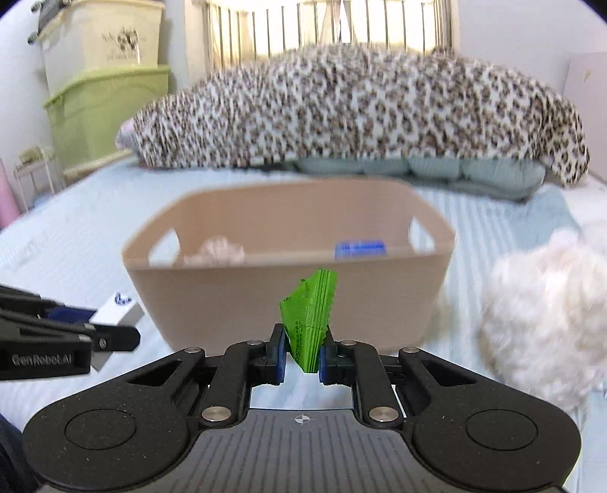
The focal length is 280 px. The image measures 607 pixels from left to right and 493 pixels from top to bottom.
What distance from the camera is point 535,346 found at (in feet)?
0.546

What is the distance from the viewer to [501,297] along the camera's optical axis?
0.191 meters

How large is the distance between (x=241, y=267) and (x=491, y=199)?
0.666 metres

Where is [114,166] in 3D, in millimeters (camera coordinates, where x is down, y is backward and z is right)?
(-470, -1062, -876)

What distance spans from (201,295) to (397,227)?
259 millimetres

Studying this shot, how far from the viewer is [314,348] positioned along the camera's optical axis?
0.105m

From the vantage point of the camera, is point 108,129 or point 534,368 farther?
point 108,129

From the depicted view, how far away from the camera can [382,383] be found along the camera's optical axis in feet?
0.229

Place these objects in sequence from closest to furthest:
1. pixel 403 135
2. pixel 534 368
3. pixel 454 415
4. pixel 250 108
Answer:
pixel 454 415 → pixel 534 368 → pixel 403 135 → pixel 250 108

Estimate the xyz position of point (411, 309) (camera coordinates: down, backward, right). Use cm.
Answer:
(3.5, -22.2, 9.1)

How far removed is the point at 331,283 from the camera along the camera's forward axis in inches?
4.42

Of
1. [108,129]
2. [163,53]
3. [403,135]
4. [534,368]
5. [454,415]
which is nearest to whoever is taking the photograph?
[454,415]

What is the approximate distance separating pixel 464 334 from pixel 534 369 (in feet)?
0.332

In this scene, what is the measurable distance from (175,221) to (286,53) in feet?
4.960

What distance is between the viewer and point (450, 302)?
30.6 cm

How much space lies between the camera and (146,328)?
11.61 inches

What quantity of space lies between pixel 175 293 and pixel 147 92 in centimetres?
155.2

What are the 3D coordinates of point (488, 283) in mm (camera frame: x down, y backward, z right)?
(15, -210, 163)

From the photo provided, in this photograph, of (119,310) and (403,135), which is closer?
(119,310)

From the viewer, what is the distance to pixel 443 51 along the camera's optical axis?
919 mm

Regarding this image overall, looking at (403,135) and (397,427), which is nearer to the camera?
(397,427)

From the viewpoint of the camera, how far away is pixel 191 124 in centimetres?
78.4

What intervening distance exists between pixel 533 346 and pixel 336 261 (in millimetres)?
181
